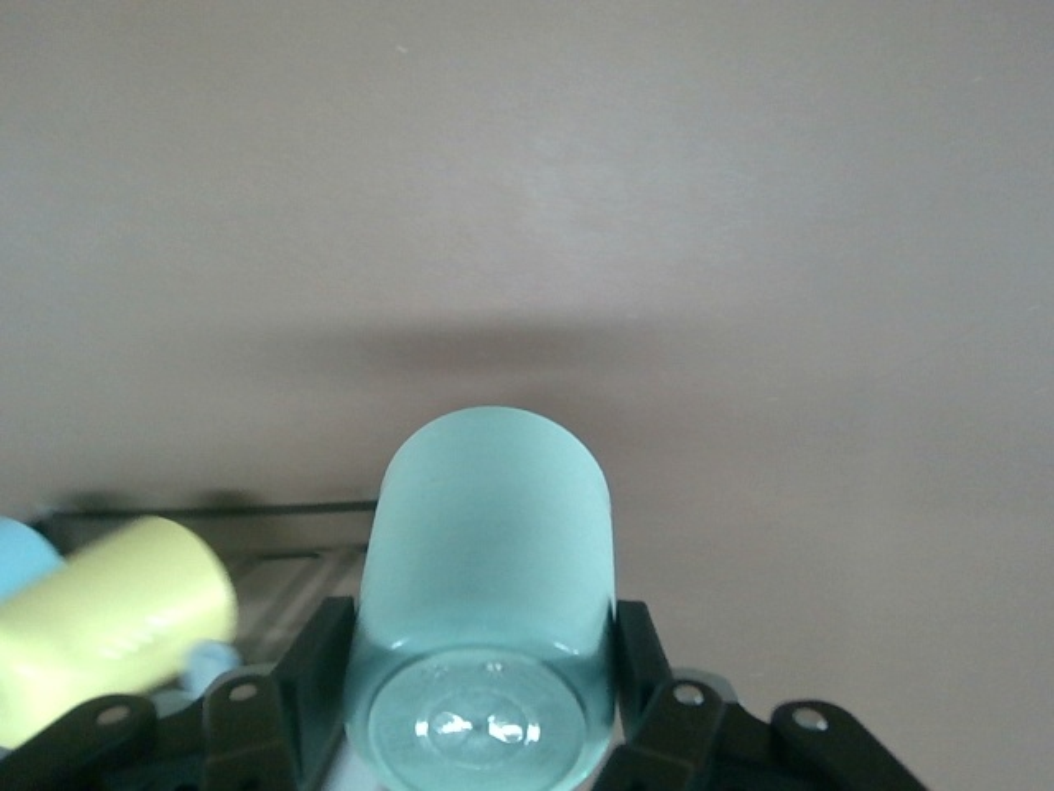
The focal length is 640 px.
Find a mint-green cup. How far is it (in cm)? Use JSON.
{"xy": [481, 684], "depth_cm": 11.8}
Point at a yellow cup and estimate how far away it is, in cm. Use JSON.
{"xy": [111, 625], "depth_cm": 25.7}
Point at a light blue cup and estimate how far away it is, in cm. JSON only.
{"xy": [30, 559], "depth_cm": 29.3}
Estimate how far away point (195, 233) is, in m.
0.36
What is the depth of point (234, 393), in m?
0.38
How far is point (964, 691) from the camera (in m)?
0.41
